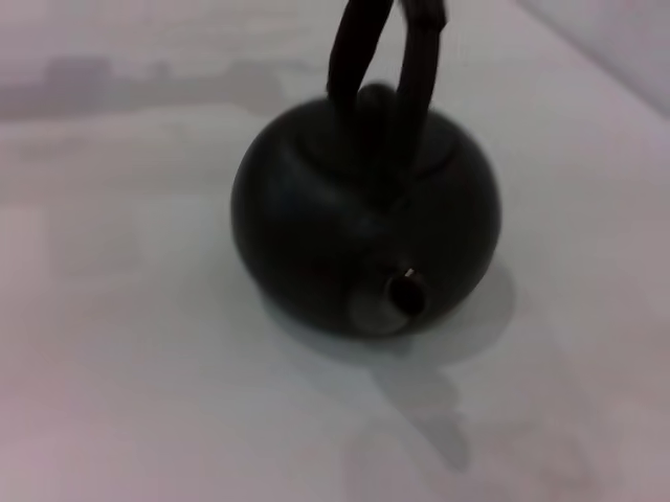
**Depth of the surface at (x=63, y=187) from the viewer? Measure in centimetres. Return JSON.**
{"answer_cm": 37.2}

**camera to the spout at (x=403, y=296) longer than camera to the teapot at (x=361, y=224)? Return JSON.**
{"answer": false}

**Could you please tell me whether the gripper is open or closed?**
The gripper can't be clearly made out in this photo, so I can't tell whether it is open or closed.

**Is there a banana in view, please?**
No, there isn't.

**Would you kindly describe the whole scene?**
A round black teapot rests on a pale, whitish surface, with its spout facing towards the camera and dark handle-like parts rising above its lid. Soft grey shadows and faint pinkish tints fall across the surface, and the photo is somewhat blurry.

